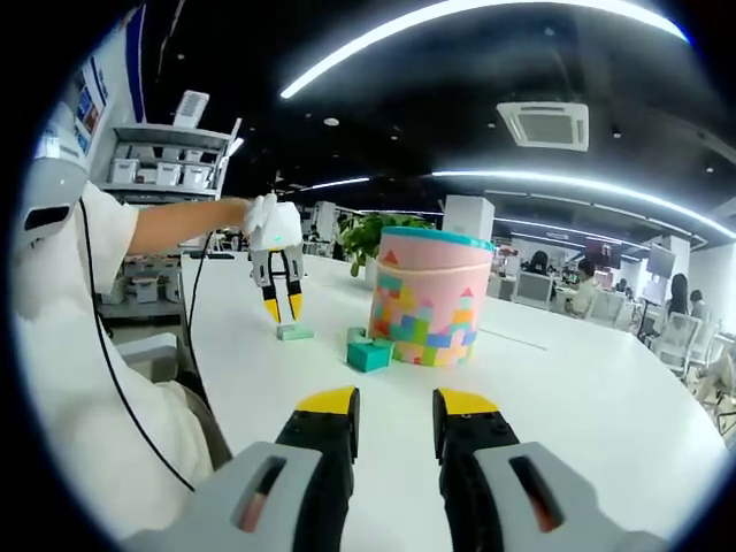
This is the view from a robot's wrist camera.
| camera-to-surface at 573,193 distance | 356 centimetres |
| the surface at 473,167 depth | 375 centimetres |
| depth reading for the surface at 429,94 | 208 centimetres |
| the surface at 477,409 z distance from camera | 9 centimetres |
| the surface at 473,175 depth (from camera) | 396 centimetres |
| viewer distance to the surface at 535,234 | 513 centimetres |
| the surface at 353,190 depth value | 566 centimetres |
